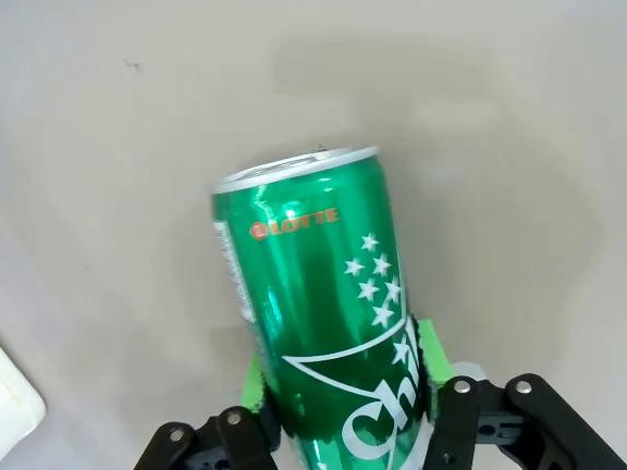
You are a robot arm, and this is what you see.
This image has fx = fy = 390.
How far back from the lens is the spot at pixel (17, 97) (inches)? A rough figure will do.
6 inches
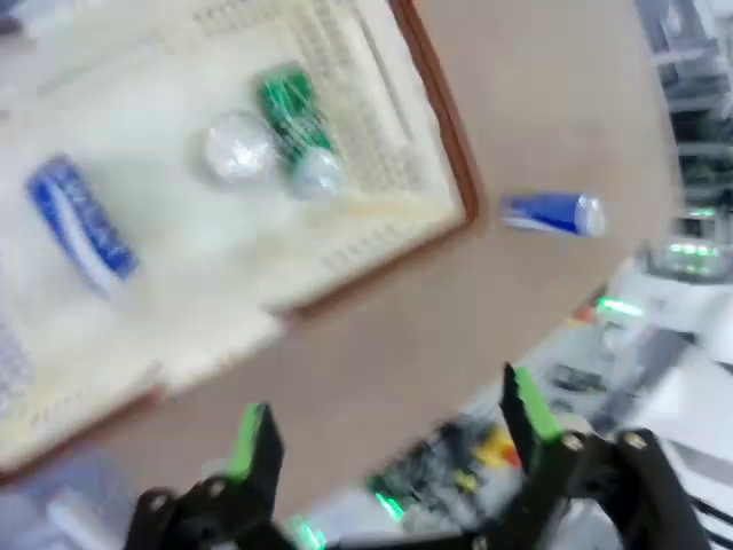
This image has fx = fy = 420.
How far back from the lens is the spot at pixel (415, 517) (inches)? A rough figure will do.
27 inches
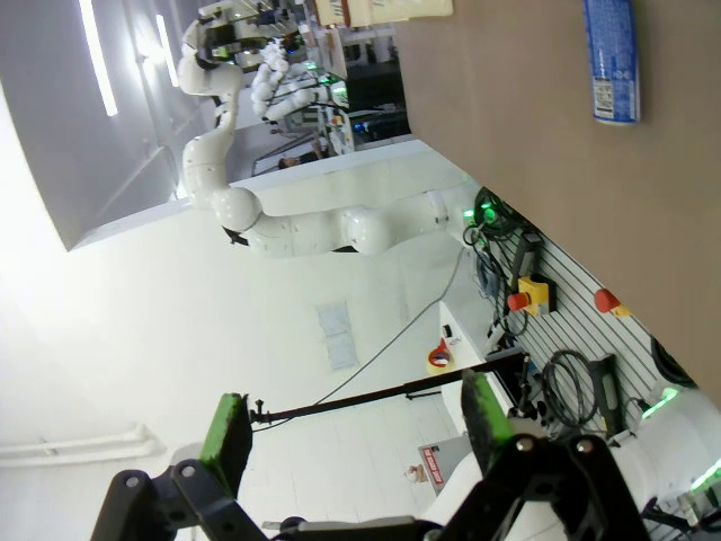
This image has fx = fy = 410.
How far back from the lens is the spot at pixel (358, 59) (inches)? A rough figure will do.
185 inches
